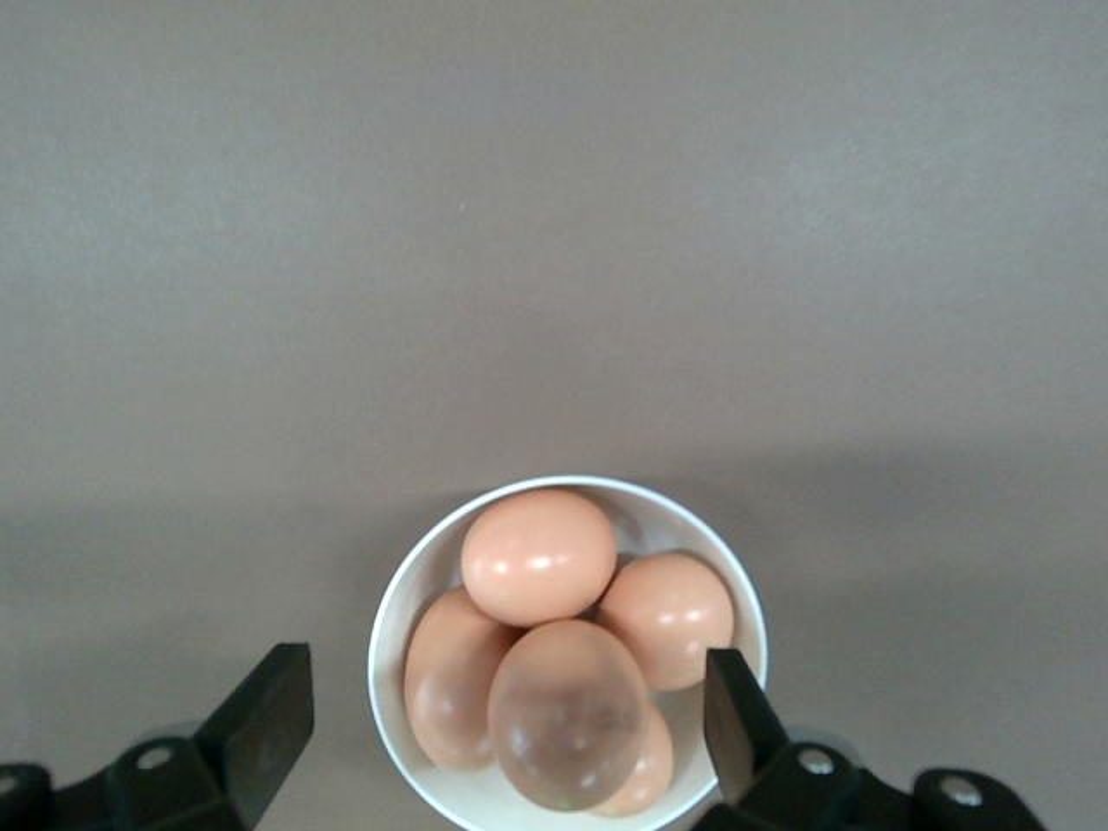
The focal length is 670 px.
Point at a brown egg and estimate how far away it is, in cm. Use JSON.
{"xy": [459, 648], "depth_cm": 19.1}
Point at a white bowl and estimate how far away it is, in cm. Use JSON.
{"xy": [478, 800], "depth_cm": 20.0}
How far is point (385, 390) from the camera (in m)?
0.227
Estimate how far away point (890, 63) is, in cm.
22.3
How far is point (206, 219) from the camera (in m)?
0.217
